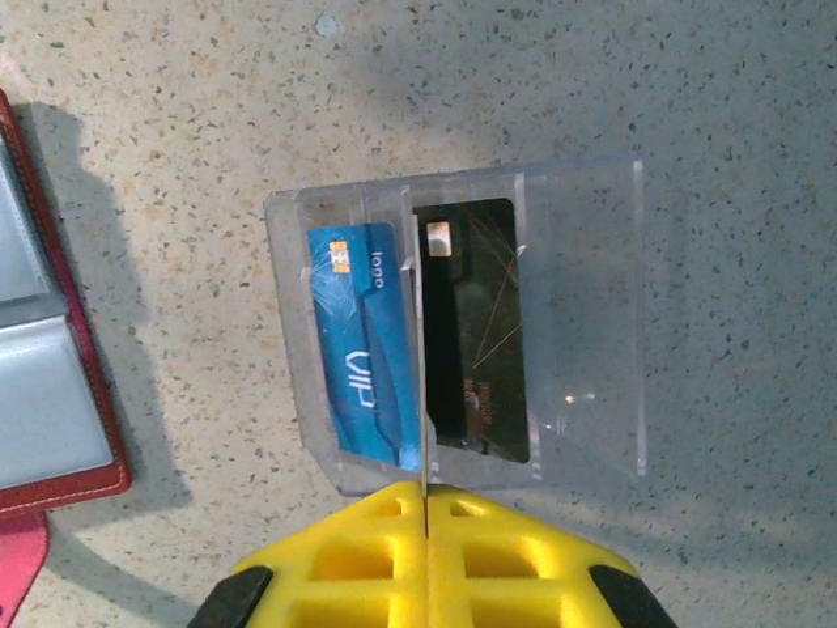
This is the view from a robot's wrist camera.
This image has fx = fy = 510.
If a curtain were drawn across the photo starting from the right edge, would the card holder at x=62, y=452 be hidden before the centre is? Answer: no
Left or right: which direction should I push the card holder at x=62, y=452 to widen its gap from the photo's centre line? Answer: left
